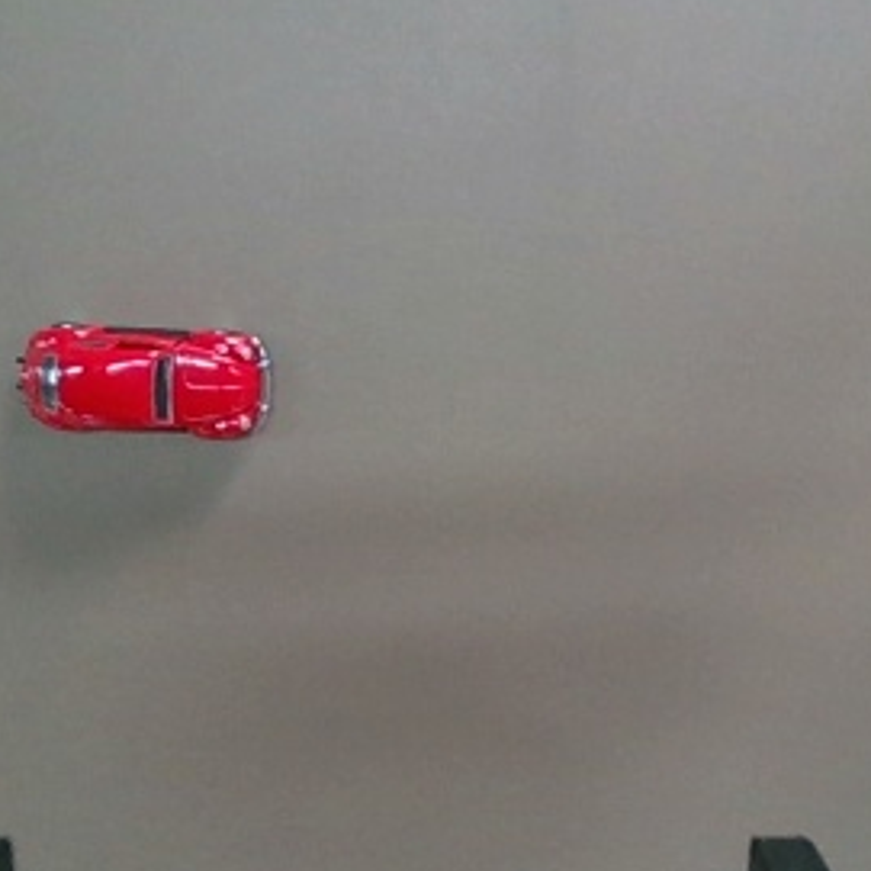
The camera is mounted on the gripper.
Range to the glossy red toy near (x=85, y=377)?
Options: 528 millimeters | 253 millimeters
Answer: 528 millimeters
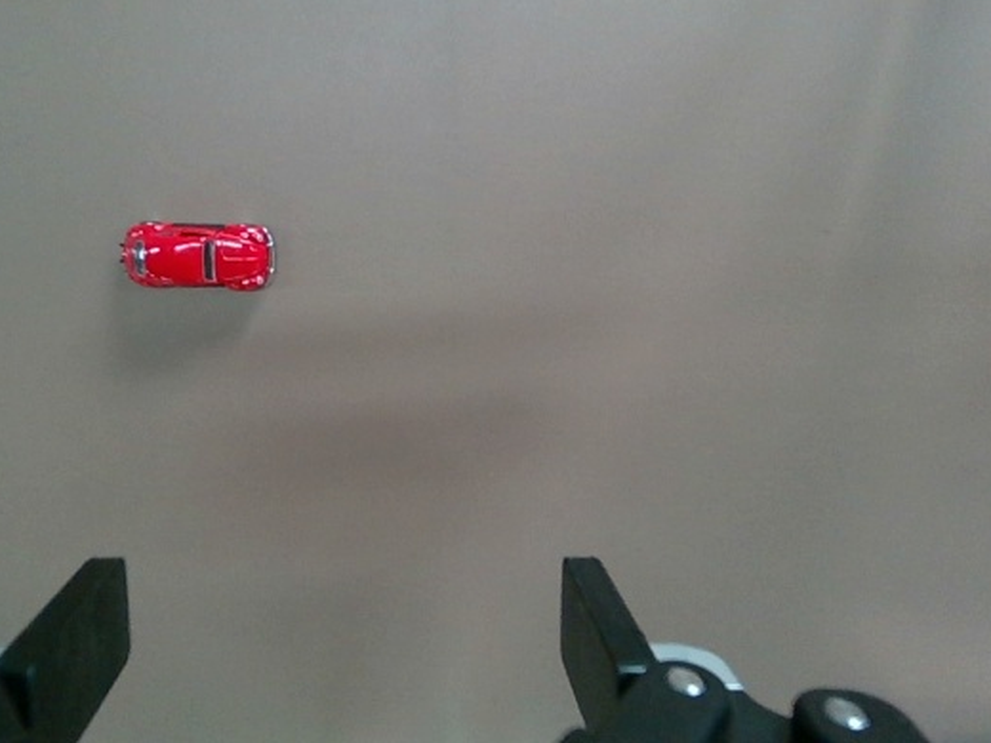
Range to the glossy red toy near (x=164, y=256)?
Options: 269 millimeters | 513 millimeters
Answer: 513 millimeters
